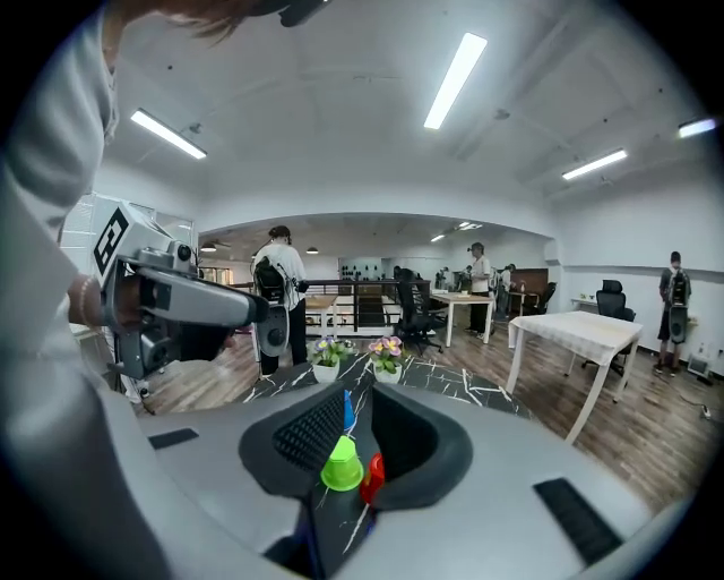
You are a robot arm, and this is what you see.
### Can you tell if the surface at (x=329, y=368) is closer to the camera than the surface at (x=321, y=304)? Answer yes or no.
Yes.

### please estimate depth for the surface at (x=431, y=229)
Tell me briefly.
15.5 feet from the camera.

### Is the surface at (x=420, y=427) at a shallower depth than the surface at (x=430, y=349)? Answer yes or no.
Yes.

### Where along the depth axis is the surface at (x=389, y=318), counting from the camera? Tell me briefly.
Depth: 10.8 feet.

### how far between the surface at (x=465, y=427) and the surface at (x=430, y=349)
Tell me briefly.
Close to 8.4 feet.

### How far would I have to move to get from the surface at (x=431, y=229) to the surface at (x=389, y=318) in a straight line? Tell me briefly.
About 10.7 feet apart.

